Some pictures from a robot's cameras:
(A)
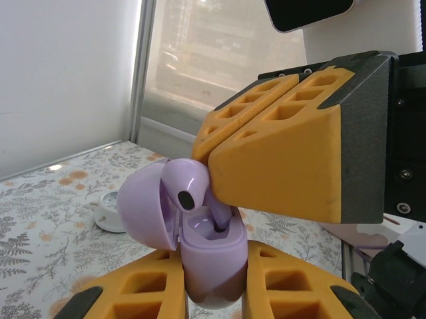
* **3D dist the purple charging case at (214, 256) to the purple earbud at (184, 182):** 2.1 cm.
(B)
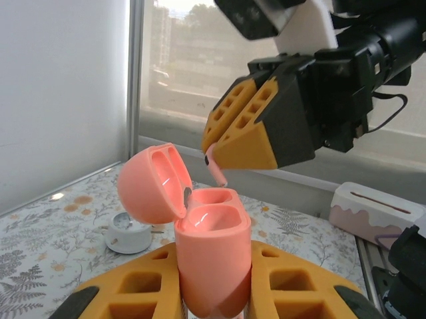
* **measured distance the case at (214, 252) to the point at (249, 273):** 1.5 cm.
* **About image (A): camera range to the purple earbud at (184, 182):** 7.1 cm.
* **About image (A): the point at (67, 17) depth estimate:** 61.1 cm.
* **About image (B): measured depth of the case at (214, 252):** 6.3 cm.
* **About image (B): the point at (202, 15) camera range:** 77.5 cm.
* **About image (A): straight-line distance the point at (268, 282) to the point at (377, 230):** 63.3 cm.
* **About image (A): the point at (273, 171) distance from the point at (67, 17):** 72.7 cm.
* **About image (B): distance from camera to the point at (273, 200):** 85.1 cm.
